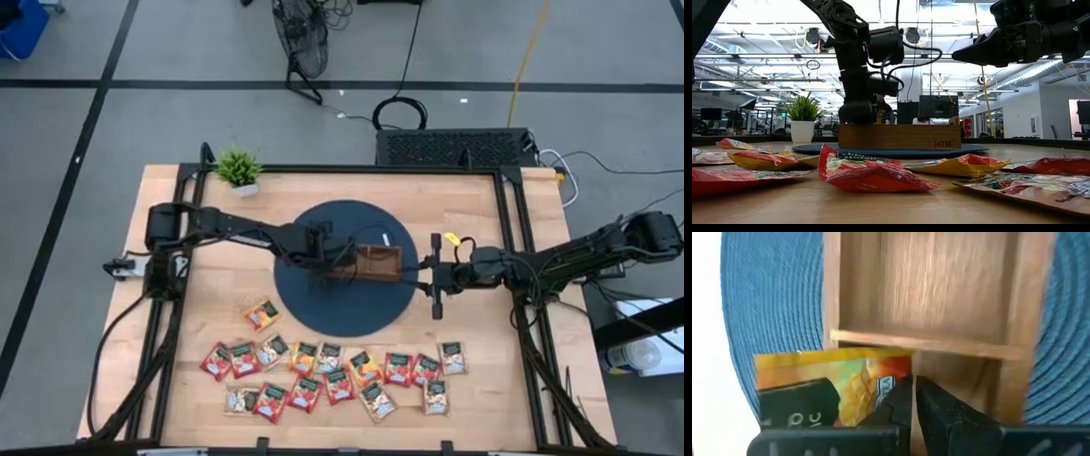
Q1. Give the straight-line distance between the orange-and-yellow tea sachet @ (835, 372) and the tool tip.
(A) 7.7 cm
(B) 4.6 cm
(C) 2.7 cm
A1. (B)

